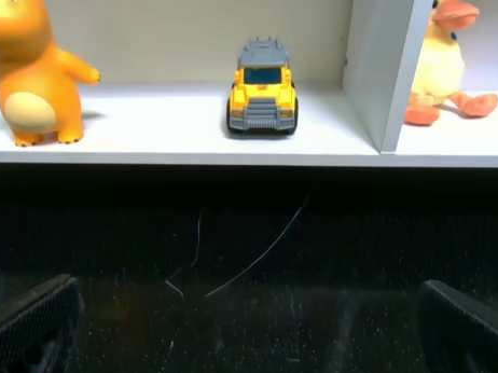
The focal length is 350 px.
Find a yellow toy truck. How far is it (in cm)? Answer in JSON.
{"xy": [263, 101], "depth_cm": 29.3}
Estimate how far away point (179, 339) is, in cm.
25.6
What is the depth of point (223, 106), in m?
0.382
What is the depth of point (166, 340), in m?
0.256
